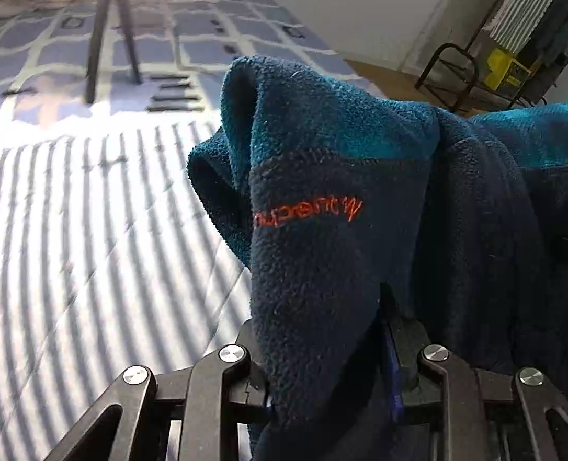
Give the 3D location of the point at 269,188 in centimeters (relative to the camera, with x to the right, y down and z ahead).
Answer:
(-0.4, -1.1, 8.5)

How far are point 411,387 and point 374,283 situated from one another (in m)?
0.04

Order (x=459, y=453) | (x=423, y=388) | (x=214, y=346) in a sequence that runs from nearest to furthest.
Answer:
(x=459, y=453), (x=423, y=388), (x=214, y=346)

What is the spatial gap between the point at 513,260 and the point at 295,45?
720 millimetres

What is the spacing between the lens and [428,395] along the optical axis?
67mm

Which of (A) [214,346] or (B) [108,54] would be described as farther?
(B) [108,54]

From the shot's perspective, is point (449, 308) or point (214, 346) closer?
point (449, 308)

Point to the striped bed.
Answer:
[42,256]

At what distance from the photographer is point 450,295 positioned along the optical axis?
0.424 ft

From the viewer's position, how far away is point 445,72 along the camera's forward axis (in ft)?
5.73

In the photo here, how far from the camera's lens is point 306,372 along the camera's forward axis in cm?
8.3

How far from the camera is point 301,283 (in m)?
0.09

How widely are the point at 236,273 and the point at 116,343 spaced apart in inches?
4.66

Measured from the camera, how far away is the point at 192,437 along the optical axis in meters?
0.05

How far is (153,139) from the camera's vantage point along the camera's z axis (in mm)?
342

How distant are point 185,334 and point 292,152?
7.56 inches

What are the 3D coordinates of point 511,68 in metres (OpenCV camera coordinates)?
(1.507, -1.102, 1.579)

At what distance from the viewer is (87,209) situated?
10.41 inches
